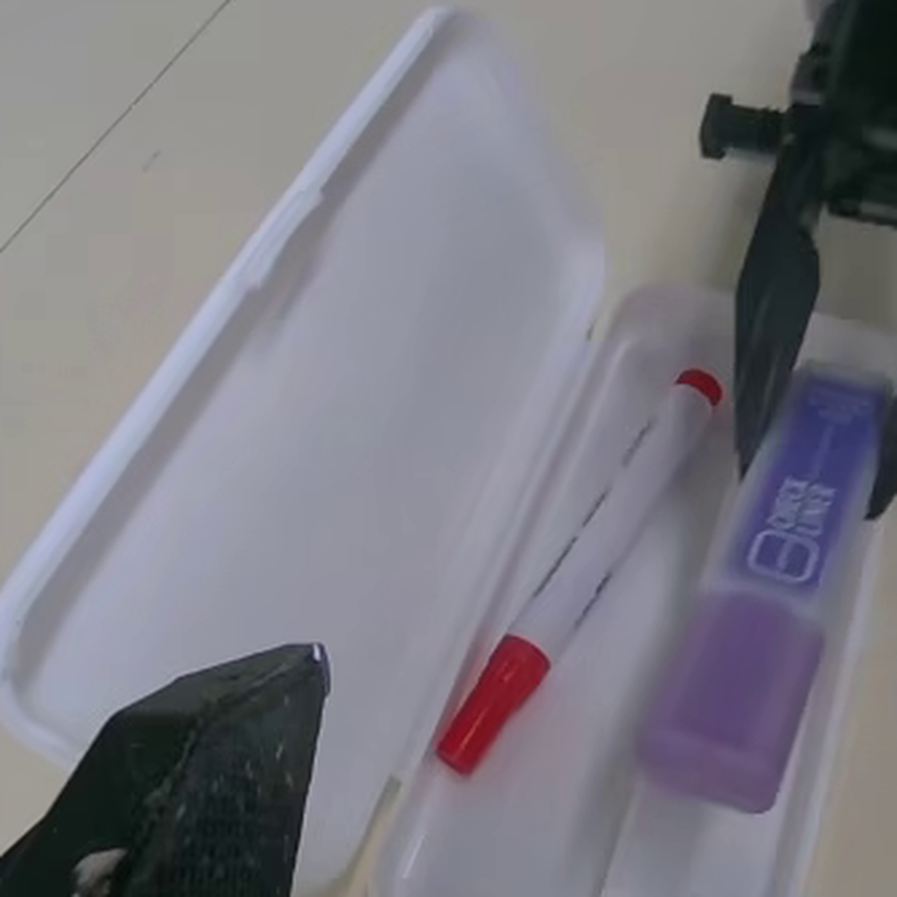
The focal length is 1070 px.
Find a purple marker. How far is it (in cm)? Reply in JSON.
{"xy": [721, 726], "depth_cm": 21.6}
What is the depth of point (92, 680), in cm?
17.4
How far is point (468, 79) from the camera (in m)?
0.243
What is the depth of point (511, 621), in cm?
25.7
